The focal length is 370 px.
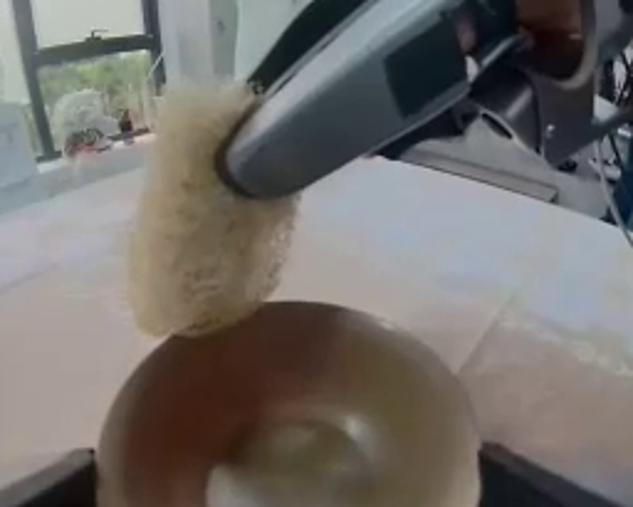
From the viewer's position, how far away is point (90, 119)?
2.03 meters

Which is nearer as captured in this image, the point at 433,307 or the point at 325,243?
the point at 433,307

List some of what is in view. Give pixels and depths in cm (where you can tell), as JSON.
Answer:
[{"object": "brown bowl", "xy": [290, 468]}, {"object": "straw-coloured loofah scrubber", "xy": [206, 233], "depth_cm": 11.4}]

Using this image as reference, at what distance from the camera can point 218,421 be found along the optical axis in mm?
135

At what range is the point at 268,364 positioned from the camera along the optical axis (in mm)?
143

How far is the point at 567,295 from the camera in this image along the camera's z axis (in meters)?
0.23

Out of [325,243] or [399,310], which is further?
[325,243]

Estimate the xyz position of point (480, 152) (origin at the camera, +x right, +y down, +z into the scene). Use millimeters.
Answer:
(1156, -716, 2485)

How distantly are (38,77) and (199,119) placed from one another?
103.57 inches

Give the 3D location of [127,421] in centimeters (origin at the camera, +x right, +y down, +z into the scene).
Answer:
(-6.1, 5.5, 10.6)

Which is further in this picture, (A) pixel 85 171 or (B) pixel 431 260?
(A) pixel 85 171

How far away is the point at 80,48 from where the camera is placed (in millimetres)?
1965

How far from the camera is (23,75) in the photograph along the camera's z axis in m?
1.77

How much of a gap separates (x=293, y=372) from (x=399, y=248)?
6.63 inches

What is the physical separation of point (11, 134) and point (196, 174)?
80.75 inches

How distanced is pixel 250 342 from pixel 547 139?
0.14m

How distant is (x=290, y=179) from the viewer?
10.5 centimetres

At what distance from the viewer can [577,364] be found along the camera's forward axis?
180mm
